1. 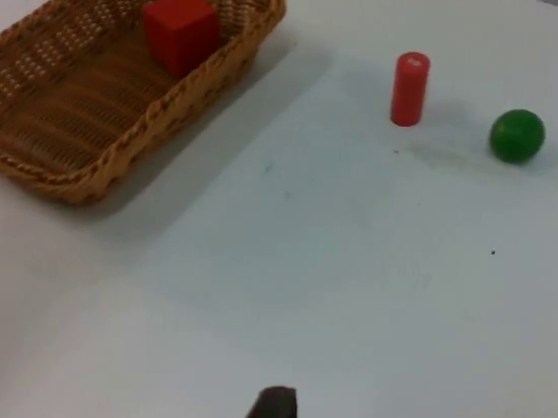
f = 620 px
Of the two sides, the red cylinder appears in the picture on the right.
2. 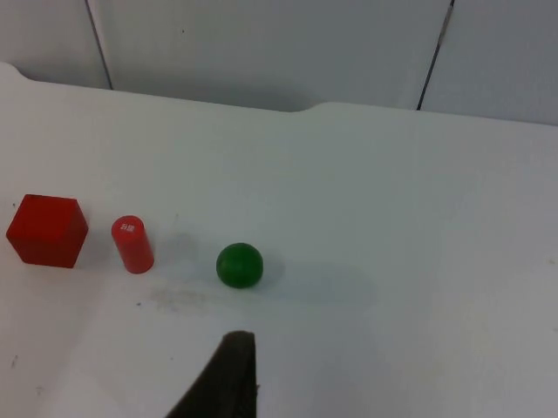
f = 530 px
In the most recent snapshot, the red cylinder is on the left.
